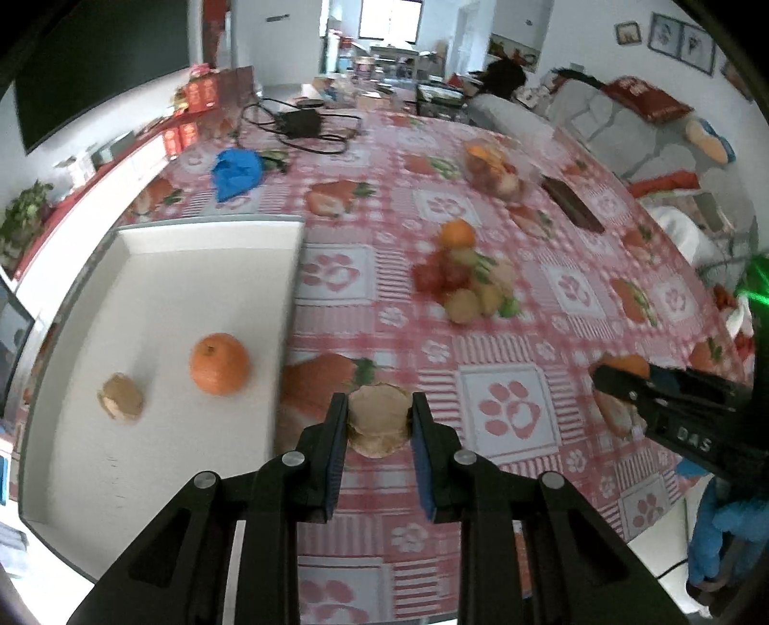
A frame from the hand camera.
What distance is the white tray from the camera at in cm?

21.8 cm.

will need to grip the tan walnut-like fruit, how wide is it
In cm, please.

2.2 cm.

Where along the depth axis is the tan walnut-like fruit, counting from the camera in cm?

10.4 cm.

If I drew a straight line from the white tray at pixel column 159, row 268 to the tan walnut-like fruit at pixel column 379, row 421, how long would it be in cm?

25.0 cm.

